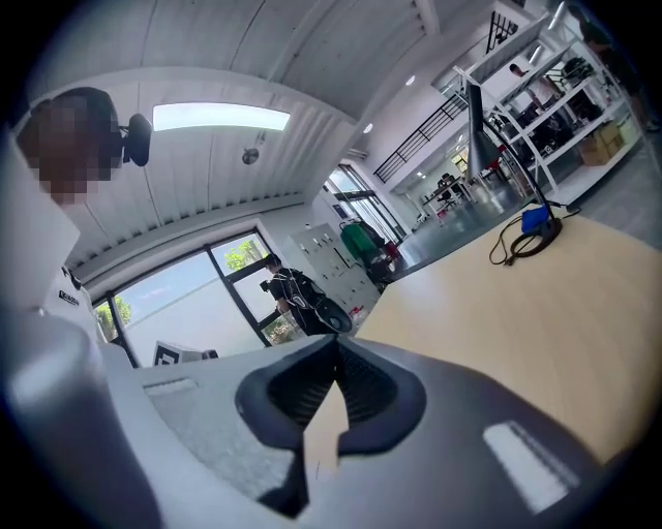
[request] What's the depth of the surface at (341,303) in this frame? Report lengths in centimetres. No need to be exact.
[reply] Around 206 cm.
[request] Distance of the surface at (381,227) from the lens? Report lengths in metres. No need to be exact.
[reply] Around 4.94 m.
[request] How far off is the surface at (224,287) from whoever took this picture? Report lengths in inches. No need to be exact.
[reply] Around 77 in.
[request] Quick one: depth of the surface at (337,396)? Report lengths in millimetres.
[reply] Around 390 mm.
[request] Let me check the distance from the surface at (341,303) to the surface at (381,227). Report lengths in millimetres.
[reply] Around 3577 mm.
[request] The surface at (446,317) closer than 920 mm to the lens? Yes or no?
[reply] Yes.
